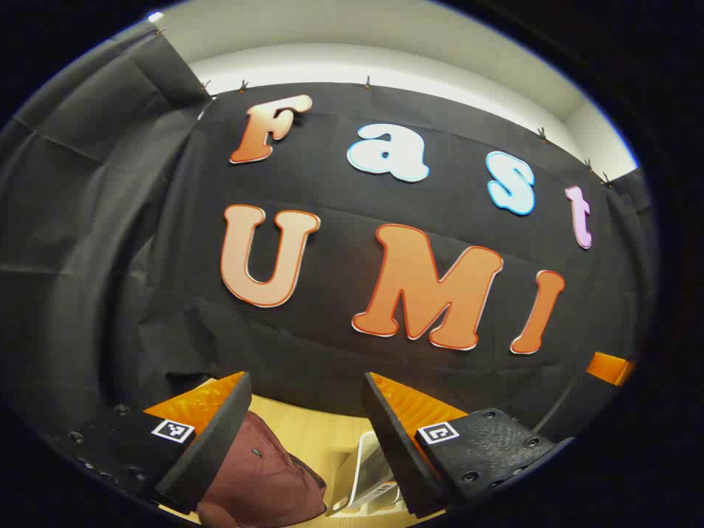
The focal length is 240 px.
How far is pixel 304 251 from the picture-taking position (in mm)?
606

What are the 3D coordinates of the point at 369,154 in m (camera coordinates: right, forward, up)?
(0.066, 0.634, 0.369)

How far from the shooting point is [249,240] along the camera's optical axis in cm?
61.7

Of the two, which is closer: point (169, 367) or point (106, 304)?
point (106, 304)

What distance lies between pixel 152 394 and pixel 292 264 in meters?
0.67

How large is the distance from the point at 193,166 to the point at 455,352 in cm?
114.5

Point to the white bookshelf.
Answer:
[369,470]

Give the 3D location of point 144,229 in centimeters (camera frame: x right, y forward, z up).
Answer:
(-67.3, 54.4, 13.7)

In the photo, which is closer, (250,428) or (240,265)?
(250,428)

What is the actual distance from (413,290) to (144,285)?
0.81 metres

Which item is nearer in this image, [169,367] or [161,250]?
[169,367]

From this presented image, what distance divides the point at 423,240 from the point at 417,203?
0.12m

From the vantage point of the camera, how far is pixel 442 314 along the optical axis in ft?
1.91

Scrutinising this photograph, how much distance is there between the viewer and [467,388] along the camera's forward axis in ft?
1.95

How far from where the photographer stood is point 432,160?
2.009 feet

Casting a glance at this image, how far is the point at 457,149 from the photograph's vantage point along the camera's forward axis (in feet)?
1.97

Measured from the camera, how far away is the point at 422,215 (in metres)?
0.60

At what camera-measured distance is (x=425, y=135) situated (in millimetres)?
621

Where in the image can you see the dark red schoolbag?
(263,477)
